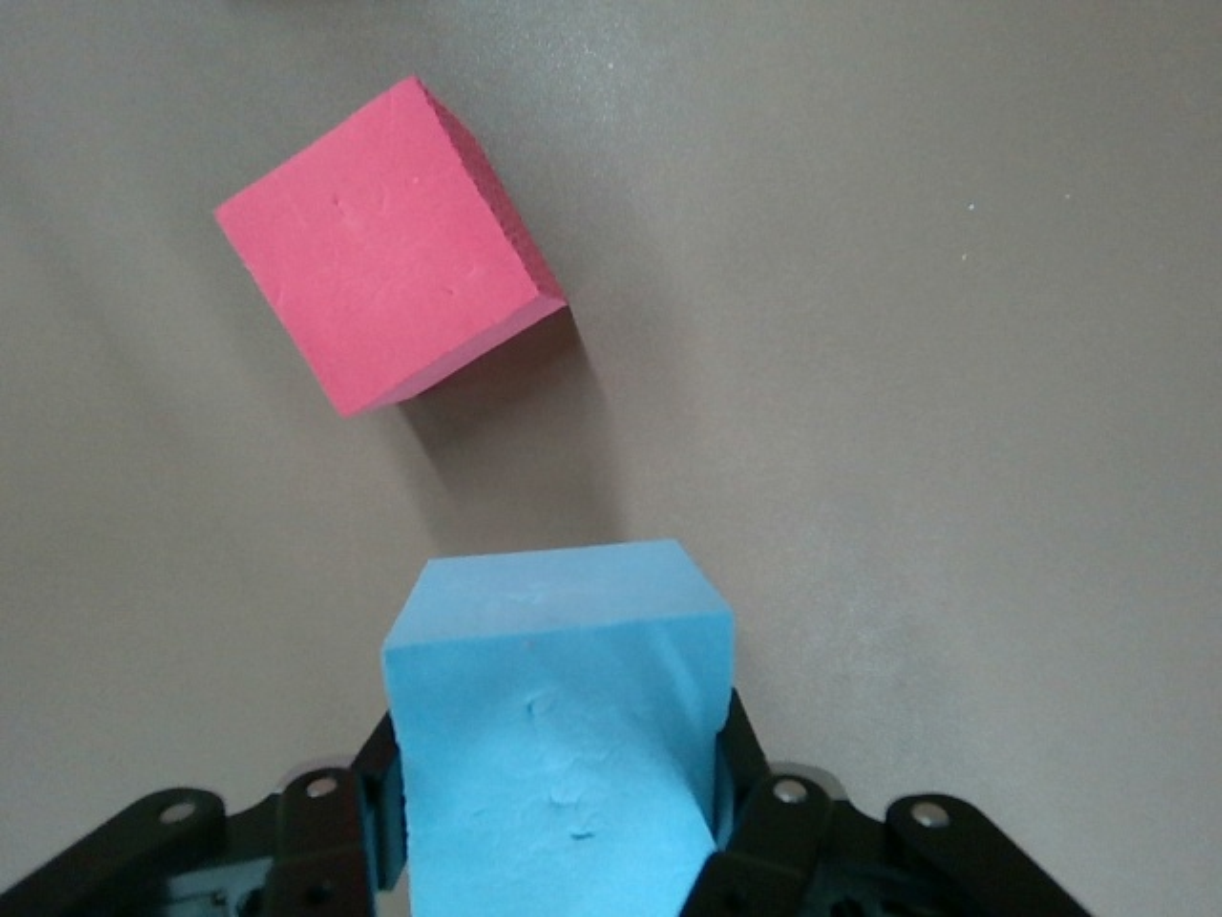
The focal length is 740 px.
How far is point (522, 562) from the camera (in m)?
0.173
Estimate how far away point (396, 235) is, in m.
0.182
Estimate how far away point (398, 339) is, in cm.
18.7
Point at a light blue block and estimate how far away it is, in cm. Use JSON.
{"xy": [558, 679], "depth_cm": 12.9}
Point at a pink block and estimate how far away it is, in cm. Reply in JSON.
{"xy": [384, 243], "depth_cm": 18.2}
